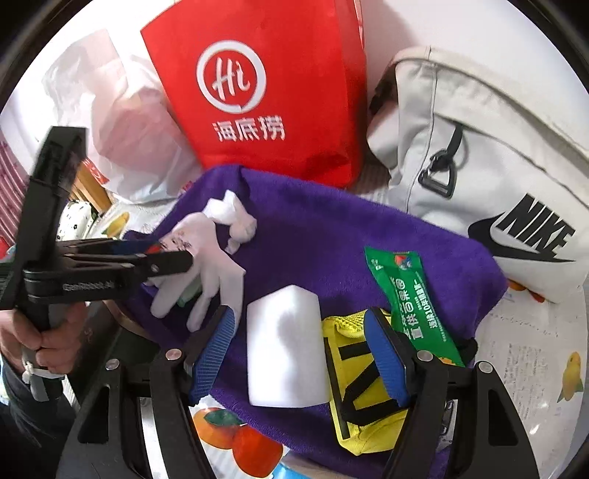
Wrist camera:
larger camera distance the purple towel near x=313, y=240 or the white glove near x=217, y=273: the purple towel
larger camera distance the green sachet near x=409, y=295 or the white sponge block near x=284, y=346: the green sachet
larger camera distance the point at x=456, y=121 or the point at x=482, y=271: the point at x=482, y=271
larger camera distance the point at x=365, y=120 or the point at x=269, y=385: the point at x=365, y=120
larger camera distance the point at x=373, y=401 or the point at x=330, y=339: the point at x=330, y=339
